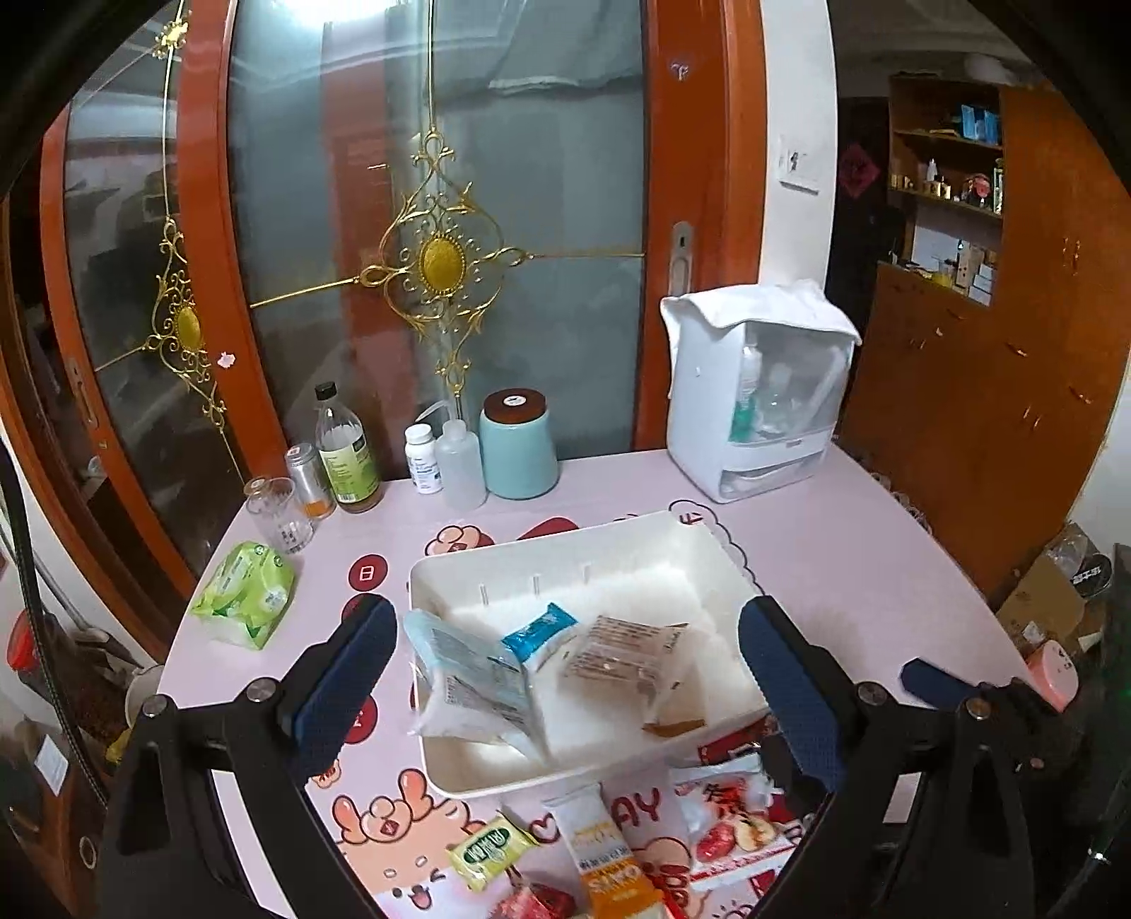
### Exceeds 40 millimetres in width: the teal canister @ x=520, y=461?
Yes

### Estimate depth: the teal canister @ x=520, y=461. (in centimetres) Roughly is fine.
59 centimetres

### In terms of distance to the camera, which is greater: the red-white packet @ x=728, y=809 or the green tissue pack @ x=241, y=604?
The green tissue pack

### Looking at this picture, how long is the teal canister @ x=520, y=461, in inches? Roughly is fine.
6 inches

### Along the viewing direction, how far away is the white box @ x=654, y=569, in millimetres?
511 millimetres

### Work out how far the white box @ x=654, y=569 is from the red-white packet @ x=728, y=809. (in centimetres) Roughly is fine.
30 centimetres

